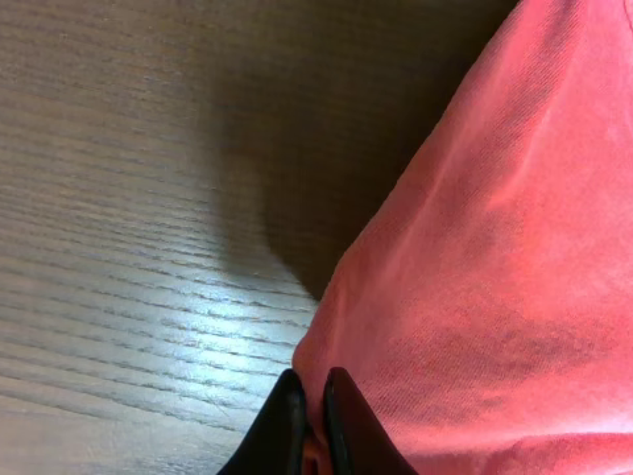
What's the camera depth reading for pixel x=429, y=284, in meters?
About 0.152 m.
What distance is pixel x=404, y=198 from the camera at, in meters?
About 0.145 m.
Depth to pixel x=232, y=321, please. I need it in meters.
About 0.158 m.
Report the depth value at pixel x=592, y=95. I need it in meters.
About 0.148 m.
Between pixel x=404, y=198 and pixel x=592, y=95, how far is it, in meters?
About 0.076 m.
